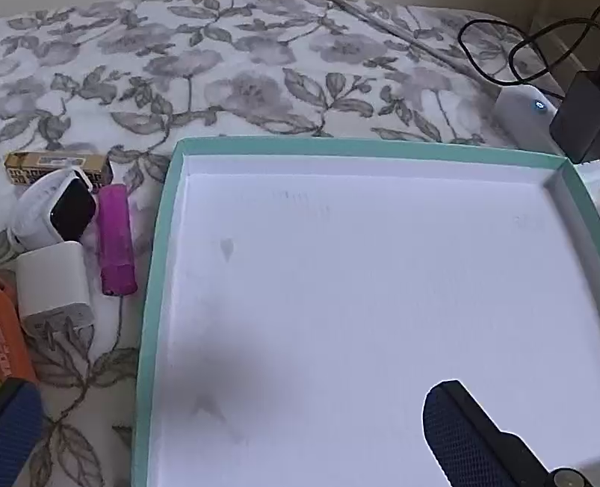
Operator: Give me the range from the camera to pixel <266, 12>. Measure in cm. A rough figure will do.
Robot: The camera is 46 centimeters from pixel <266, 12>.
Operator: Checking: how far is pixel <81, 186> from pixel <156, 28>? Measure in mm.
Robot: Estimated: 254 millimeters.
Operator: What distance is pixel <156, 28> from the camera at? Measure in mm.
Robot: I'd estimate 428 millimeters.
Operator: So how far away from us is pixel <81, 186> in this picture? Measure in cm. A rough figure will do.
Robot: 26 centimeters from the camera.
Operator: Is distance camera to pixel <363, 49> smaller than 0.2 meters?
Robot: No
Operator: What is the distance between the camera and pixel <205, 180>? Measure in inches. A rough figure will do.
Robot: 12 inches.
